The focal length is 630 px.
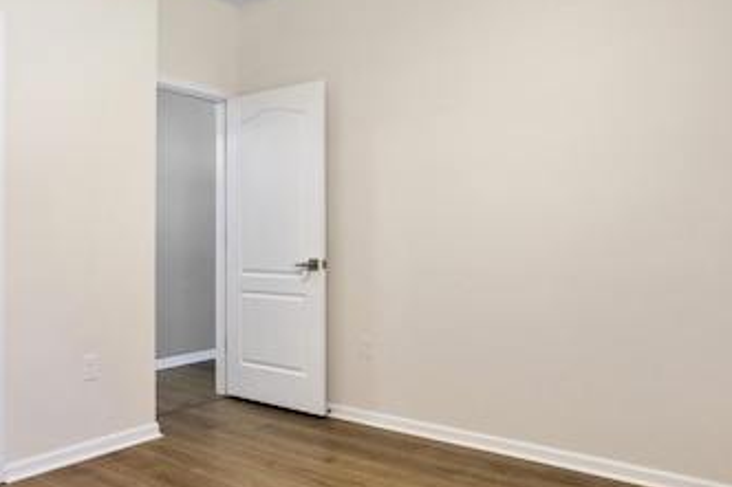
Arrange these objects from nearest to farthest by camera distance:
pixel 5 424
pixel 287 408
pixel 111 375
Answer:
1. pixel 5 424
2. pixel 111 375
3. pixel 287 408

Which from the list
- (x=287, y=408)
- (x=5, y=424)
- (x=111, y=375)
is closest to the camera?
(x=5, y=424)

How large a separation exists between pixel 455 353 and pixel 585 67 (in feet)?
5.48

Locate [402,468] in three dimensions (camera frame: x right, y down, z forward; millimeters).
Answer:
(163, 1144, 3256)

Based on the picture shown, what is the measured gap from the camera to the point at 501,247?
3.55 meters

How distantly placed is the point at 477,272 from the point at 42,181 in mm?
2367

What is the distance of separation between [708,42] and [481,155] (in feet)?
3.70

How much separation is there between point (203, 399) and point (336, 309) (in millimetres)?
1231

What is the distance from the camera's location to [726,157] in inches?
118

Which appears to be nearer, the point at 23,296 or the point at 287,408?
the point at 23,296

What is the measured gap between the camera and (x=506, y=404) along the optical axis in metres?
3.55

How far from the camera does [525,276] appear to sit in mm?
3482

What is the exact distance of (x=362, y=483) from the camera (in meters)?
3.03

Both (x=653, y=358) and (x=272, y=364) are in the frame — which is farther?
(x=272, y=364)

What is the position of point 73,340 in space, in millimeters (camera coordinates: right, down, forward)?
(-1522, 506, 3068)

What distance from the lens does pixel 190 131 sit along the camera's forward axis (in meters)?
5.86

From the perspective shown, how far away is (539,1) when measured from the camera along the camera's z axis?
11.2 ft

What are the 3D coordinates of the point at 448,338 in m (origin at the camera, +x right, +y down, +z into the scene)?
(0.45, 0.55, 3.72)

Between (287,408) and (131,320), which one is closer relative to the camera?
(131,320)

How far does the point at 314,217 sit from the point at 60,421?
193 centimetres

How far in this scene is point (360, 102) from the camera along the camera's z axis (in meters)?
4.02

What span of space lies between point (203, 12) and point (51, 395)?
9.00ft

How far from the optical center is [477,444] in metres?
3.62
